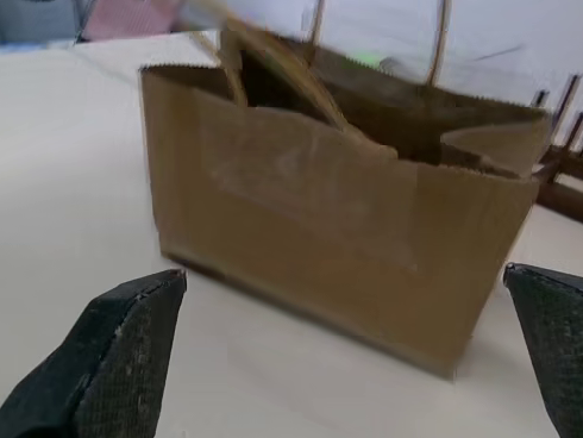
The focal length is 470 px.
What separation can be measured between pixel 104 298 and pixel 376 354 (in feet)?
0.670

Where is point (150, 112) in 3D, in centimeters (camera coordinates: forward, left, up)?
(25.9, 7.7, 5.8)

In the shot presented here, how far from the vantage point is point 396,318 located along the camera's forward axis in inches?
9.60

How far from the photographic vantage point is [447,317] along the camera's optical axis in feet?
0.754

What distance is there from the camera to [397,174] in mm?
208

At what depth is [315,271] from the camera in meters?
0.253

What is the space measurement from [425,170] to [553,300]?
0.125 metres

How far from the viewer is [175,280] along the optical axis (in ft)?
0.311

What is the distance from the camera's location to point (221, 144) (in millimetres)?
244

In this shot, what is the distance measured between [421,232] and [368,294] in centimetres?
4.9

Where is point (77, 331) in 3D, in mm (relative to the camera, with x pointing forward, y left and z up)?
(70, 32, -17)

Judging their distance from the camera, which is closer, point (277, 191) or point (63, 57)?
point (277, 191)

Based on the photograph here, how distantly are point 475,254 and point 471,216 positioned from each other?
0.019 m

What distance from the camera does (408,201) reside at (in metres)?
0.212

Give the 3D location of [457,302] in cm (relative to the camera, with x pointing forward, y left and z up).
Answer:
(22.4, -8.1, -4.1)

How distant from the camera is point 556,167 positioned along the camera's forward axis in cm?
49.1

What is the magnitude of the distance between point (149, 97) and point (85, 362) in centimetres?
21.4

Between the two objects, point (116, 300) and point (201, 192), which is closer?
point (116, 300)

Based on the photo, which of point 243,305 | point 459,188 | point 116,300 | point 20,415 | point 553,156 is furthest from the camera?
point 553,156

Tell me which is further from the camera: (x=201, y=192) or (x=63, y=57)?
(x=63, y=57)

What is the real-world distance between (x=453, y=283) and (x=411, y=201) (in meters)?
0.046

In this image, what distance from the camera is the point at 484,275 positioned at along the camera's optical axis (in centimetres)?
21.3

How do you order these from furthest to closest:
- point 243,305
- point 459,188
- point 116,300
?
point 243,305 > point 459,188 > point 116,300
